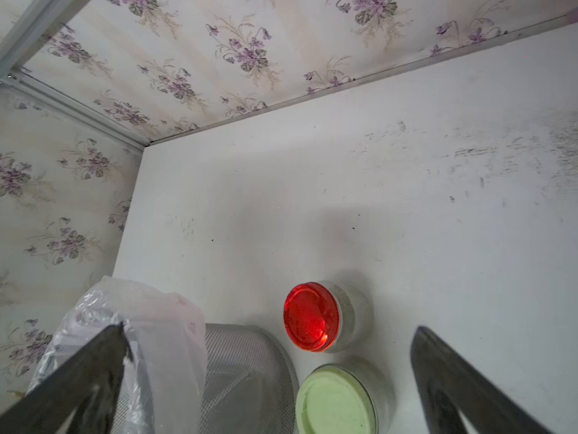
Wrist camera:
[INFO] in-plane offset from the tool axis to the pale green lid at (333, 400) (mm): right: 70 and down: 235
[INFO] sideways alignment to the red lid at (310, 306) (mm): right: 47
[INFO] range to the pale green lid at (333, 400) (mm): 295
